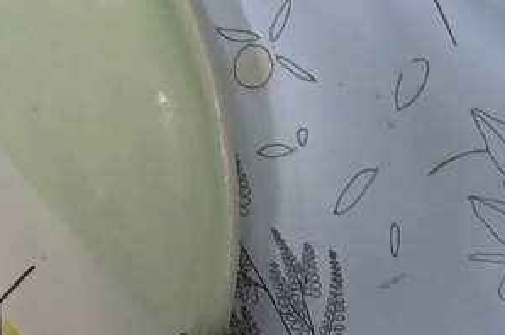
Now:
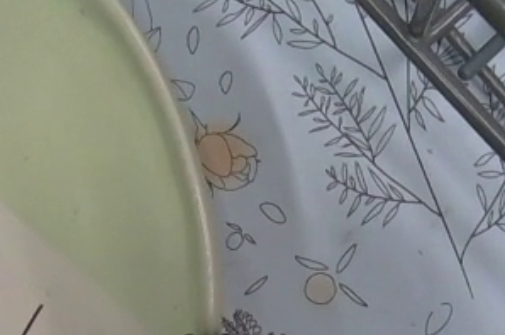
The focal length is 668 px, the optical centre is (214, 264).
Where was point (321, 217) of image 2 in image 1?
out of view
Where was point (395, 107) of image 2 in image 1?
out of view
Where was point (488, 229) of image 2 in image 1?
out of view
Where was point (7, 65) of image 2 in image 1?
out of view
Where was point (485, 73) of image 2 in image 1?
out of view
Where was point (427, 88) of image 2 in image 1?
out of view
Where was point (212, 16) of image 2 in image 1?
out of view
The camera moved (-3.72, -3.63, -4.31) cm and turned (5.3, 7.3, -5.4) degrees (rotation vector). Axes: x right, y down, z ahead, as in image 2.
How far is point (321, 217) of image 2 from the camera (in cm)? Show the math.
Match in image 1: out of view, so can't triangulate
Estimated depth: about 18.9 cm
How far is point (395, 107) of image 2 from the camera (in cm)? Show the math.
Match in image 1: out of view, so can't triangulate
Estimated depth: about 18.1 cm
